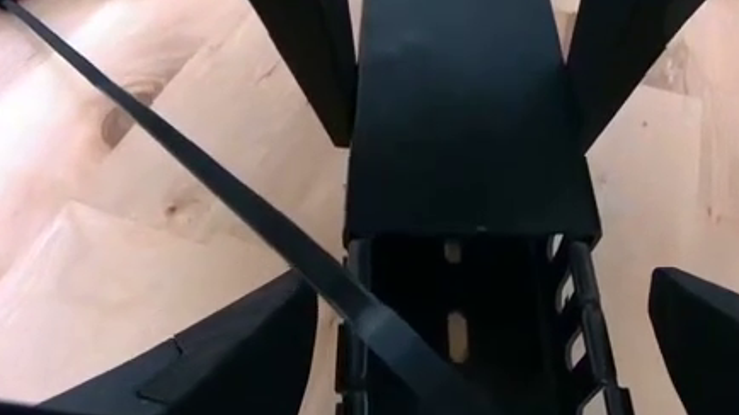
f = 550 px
what is distance of point (11, 169) to the camera
Report lengths in inches. A rough figure will do.
7
Checking: how far is point (57, 312) from my camera right now (inches)? A rough figure will do.
6
Determine the distance from point (327, 162) to point (11, 169). Report lengths in inches. A rough figure will do.
4
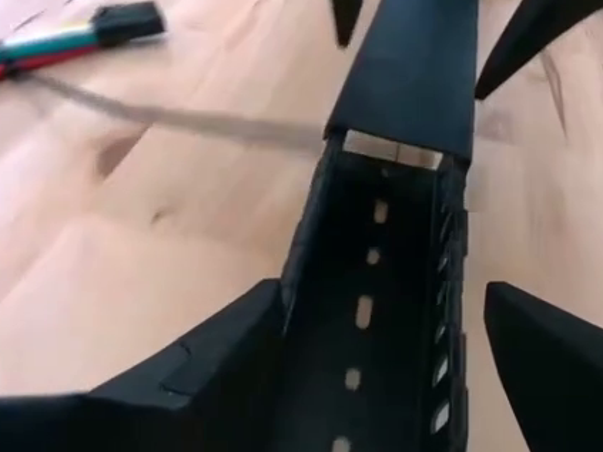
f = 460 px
what is distance of point (451, 34) to the camera
Report lengths in inches. A rough figure will do.
8
Checking: how far is point (22, 270) from my camera right now (inches)? A rough figure will do.
7
Determine the distance from point (198, 188) to point (315, 14). Report lengths in inches. A rough figure will do.
7
